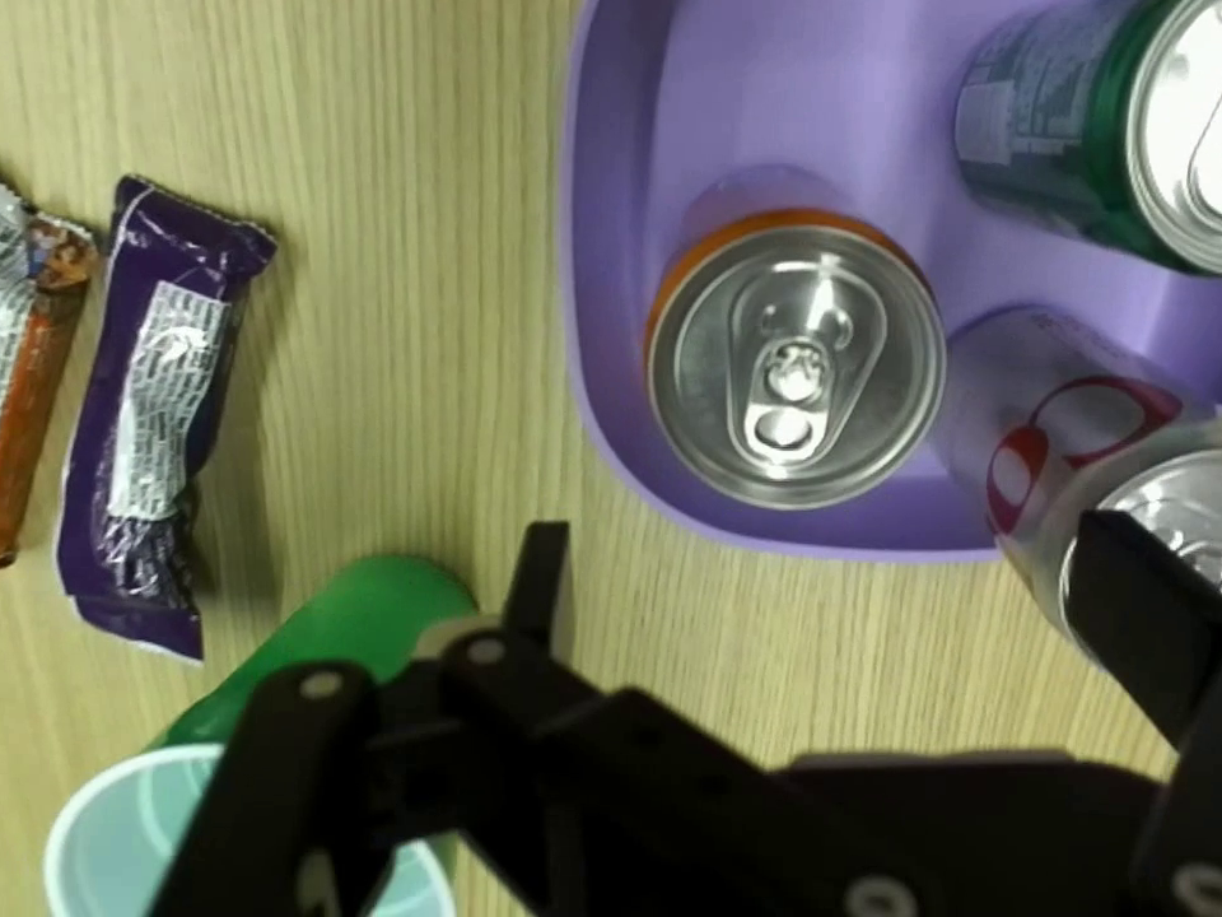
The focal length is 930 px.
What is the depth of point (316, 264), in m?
0.276
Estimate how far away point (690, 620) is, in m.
0.316
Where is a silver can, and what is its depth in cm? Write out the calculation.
Location: (796, 339)
Edge pixels: (796, 209), (796, 508)
Apparent size = 508 - 209 = 299 px
True size ≈ 6.0 cm
Depth = focal length × true size / apparent size = 930 × 6.0 / 299 = 18.7 cm
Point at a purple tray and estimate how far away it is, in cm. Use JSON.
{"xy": [722, 87], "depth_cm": 25.2}
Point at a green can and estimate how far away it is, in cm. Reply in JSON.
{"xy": [1214, 135], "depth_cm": 15.3}
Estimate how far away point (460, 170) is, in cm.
26.4
